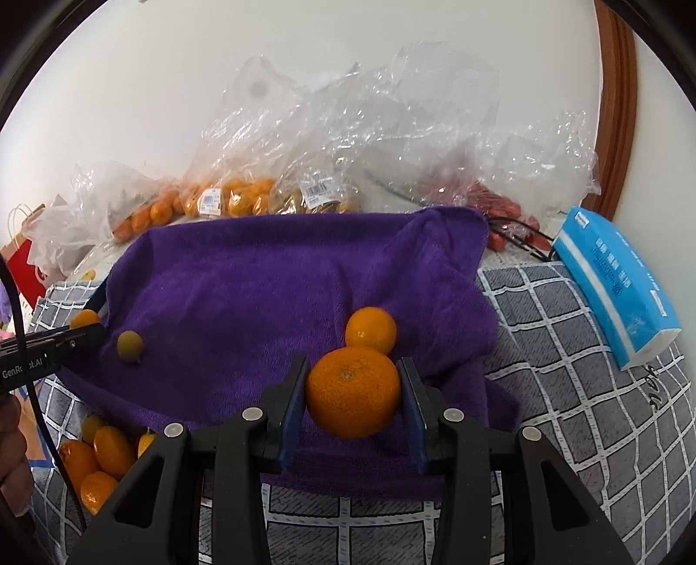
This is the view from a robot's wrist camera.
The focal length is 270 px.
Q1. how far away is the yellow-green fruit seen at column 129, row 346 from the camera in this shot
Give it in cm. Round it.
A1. Roughly 15 cm.

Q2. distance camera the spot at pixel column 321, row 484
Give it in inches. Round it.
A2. It's about 4 in away.

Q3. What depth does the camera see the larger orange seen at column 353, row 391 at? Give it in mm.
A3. Looks like 92 mm.

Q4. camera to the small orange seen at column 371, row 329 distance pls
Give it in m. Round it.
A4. Roughly 0.15 m from the viewpoint.

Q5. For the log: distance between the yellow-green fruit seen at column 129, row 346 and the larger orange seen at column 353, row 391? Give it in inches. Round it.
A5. They're about 7 in apart.

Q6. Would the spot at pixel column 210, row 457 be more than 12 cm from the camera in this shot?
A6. No.

